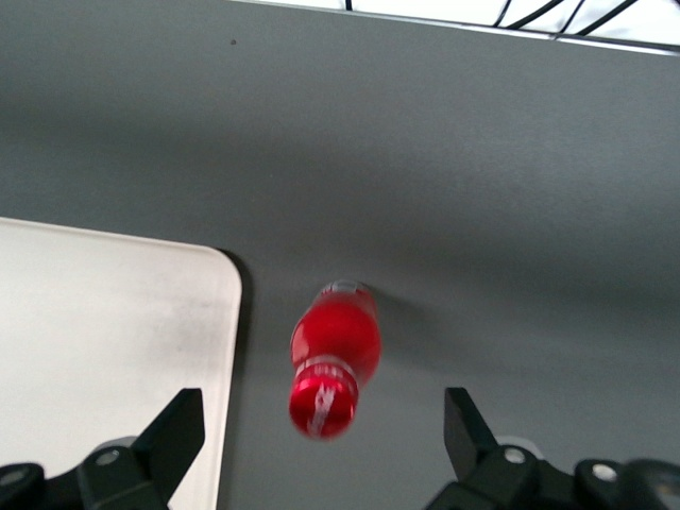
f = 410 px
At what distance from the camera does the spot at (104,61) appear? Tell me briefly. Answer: Roughly 12.9 in.
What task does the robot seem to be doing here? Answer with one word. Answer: Grasping
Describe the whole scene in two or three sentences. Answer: A red bottle with a red cap stands on a plain grey surface, next to a flat, pale board or tray with a rounded corner on the left. Two black gripper fingers reach in from the bottom edge. Dark cables or rods show against a bright area at the top right.
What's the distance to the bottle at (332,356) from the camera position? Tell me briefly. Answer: I'd estimate 7.0 in.
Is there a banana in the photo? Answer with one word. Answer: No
